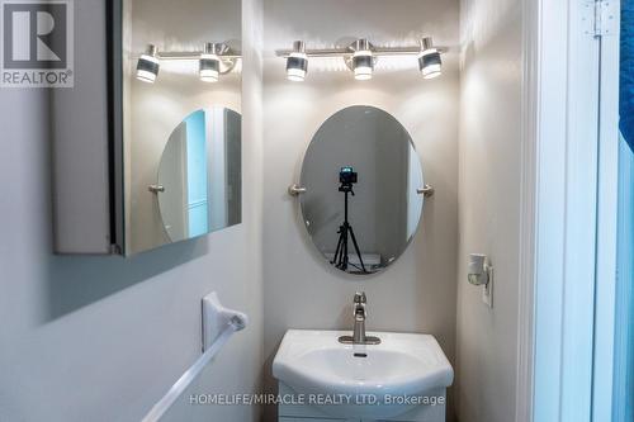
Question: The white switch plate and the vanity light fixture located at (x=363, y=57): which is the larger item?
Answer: When sizing up the white switch plate and the vanity light fixture located at (x=363, y=57), the larger one is the vanity light fixture.

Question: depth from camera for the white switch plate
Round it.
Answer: From where the picture was taken, the white switch plate is about 4 feet away.

